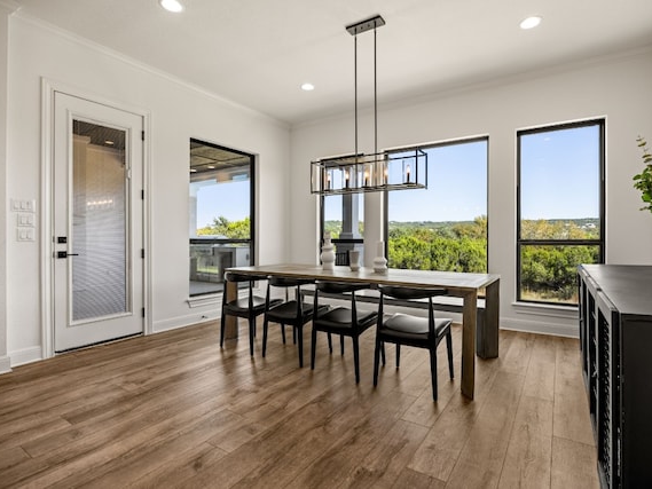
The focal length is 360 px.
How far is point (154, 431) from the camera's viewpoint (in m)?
2.07

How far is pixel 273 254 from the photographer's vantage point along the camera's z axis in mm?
5835

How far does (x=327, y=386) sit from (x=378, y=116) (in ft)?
12.7

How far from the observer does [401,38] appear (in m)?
3.40

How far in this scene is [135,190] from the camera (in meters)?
3.98

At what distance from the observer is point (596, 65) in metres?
3.73

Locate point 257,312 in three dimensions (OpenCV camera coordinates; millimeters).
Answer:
(-636, 625, 3393)

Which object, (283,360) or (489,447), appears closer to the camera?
(489,447)

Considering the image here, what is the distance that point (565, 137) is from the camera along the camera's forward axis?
402cm

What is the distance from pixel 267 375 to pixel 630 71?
451 cm

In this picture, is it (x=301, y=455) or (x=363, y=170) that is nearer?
(x=301, y=455)

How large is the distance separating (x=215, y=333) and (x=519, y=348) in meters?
3.18

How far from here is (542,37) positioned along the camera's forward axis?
131 inches

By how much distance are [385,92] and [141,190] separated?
3.16 metres

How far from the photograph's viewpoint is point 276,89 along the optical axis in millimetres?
4638

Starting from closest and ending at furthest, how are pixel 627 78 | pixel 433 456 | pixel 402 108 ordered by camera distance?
pixel 433 456
pixel 627 78
pixel 402 108

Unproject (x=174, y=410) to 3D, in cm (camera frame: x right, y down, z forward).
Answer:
(-95, 104, 231)

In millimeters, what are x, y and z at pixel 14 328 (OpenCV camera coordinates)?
(-2629, 705, 3134)

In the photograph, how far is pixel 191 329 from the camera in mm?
4343

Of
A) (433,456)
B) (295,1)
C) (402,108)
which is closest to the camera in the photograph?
(433,456)

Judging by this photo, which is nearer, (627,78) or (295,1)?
(295,1)

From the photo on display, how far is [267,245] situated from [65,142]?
114 inches

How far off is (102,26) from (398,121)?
3427 millimetres
